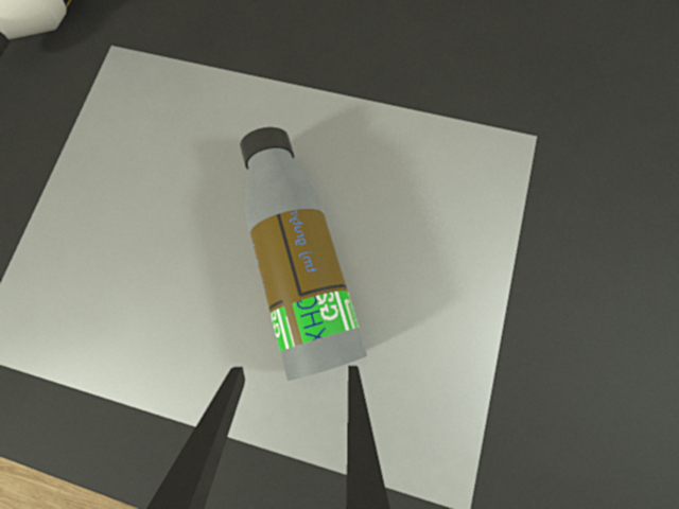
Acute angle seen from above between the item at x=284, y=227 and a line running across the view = 73 deg
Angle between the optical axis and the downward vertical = 13 deg
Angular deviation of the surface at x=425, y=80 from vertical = 90 deg
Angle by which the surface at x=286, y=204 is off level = 12 deg
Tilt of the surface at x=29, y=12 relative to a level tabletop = 89 deg
